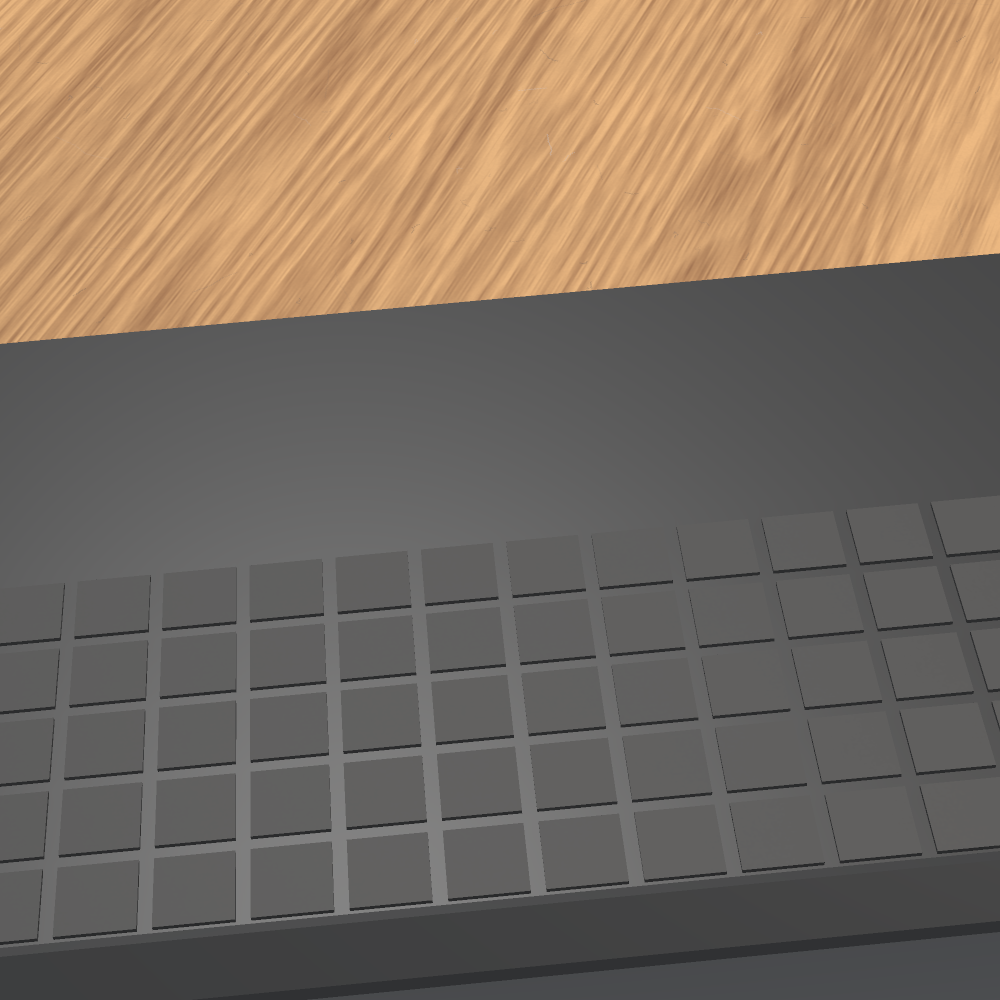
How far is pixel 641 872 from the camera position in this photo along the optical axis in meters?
0.423

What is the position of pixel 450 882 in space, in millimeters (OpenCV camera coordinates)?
(-10, 74, 422)

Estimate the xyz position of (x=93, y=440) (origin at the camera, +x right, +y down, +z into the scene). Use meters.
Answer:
(-0.096, -0.014, 0.515)

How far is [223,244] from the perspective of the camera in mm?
582

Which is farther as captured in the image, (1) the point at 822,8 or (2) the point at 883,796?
(1) the point at 822,8

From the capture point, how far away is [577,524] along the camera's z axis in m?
0.488

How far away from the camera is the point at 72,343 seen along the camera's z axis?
539mm

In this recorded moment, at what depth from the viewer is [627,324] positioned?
53.4cm

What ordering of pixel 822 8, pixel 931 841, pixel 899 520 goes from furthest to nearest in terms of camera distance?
pixel 822 8 > pixel 899 520 > pixel 931 841

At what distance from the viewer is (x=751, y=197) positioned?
58.5 cm

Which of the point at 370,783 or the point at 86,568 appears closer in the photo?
the point at 370,783

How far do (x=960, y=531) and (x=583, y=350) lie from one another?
0.340 feet

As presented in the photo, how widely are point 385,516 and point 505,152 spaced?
15.2cm

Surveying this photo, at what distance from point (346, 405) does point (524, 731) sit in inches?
4.24

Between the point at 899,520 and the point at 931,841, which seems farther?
the point at 899,520

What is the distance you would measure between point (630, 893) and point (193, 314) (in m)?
0.366

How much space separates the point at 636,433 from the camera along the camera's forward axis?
0.508 m

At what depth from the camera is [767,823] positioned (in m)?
0.428

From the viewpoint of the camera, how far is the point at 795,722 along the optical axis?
447 mm

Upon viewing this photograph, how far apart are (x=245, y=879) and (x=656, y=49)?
0.308 meters

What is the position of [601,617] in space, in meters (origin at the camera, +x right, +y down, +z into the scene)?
(0.022, 0.025, 0.469)

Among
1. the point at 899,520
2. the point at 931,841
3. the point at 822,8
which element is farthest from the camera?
the point at 822,8

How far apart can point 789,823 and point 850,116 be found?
9.88 inches
